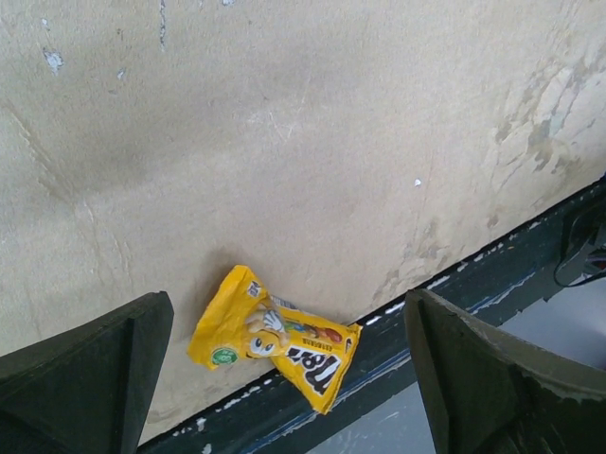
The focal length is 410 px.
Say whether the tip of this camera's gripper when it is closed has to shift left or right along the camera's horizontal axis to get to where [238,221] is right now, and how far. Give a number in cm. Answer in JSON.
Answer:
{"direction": "left", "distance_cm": 3.0}

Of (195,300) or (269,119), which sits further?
(195,300)

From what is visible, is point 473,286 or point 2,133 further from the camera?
point 473,286

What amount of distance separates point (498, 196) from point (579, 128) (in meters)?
0.095

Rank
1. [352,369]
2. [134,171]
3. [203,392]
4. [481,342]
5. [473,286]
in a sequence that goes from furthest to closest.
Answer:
[473,286]
[352,369]
[203,392]
[134,171]
[481,342]

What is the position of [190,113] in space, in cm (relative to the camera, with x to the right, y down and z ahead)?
(-5.0, -5.1, 18.3)

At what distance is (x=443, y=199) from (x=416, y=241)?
0.121 ft

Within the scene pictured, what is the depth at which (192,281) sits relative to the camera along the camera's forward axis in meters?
0.224

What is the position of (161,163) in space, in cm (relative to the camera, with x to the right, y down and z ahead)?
(-6.5, -2.9, 18.7)

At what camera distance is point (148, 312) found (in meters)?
0.126

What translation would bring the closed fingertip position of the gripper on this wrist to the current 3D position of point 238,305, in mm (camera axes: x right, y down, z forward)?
(-30, 16, 74)

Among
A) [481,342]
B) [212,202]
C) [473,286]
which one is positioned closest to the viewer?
[481,342]

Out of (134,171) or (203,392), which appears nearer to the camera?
(134,171)

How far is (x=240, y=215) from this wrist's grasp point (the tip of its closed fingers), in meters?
0.084

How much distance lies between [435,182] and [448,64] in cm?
7.8

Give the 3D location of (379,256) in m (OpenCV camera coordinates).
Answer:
(0.054, 0.021, 0.289)

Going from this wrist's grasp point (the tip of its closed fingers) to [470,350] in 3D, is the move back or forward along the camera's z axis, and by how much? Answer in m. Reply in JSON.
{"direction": "back", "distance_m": 0.056}

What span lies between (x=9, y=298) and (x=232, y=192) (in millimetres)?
111

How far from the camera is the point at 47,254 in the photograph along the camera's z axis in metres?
0.182

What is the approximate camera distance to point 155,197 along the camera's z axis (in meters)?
0.193

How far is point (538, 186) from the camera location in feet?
1.137

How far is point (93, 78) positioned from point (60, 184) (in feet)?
0.153

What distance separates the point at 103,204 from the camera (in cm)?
18.3

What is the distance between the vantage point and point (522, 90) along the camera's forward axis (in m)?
0.280

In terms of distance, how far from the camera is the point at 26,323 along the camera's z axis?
19.2 centimetres

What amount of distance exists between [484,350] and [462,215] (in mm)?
246

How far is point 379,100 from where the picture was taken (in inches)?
8.97
